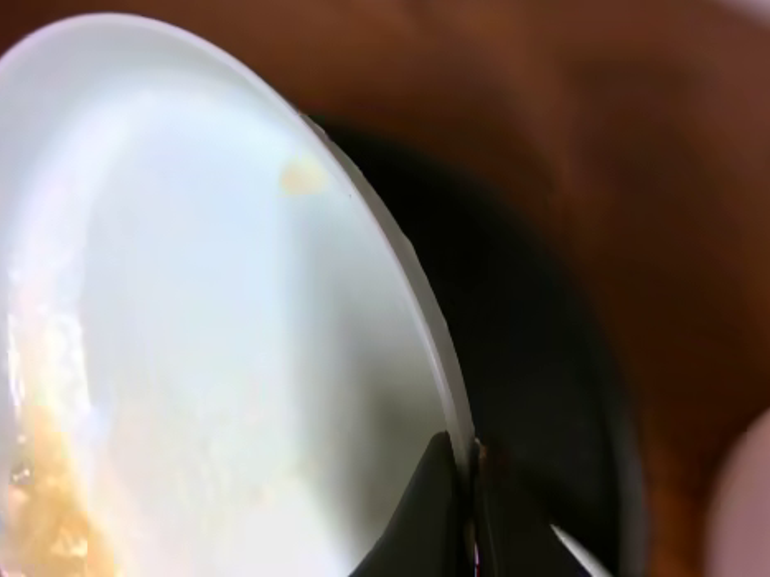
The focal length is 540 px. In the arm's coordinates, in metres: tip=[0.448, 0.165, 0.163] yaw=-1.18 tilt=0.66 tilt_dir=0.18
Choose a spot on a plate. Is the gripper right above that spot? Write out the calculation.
Plate: pixel (289, 370)
Going straight down, the gripper lands at: (395, 425)
Error right in the image ≈ -0.030 m
Error up in the image ≈ 0.019 m
Image right, in the arm's axes = (cos(yaw), sin(yaw)) = (cos(-1.18), sin(-1.18)) = (0.381, -0.925)
Image up, in the arm's axes = (-sin(yaw), cos(yaw)) = (0.925, 0.381)
Move = error right · image right + error up · image up = -0.030 · (0.381, -0.925) + 0.019 · (0.925, 0.381) = (0.006, 0.035) m
New position = tip + move = (0.448, 0.165) + (0.006, 0.035) = (0.454, 0.200) m
Distance to move = √(0.006² + 0.035²) = 0.036 m
Lined up (within 0.02 m)? 0.036 ≥ 0.02, so no
